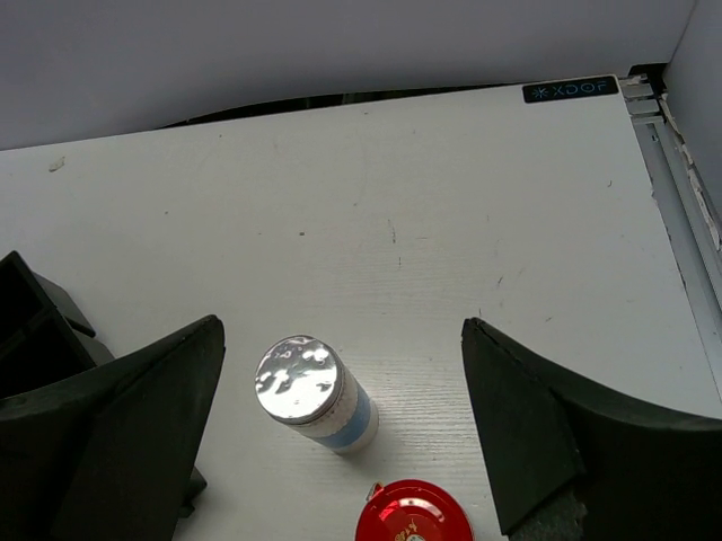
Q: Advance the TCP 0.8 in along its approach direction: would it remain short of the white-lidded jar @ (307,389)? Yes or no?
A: Yes
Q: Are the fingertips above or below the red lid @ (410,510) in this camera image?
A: Above
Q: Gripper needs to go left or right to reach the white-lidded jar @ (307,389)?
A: Left
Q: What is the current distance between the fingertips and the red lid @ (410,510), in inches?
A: 6.0 in
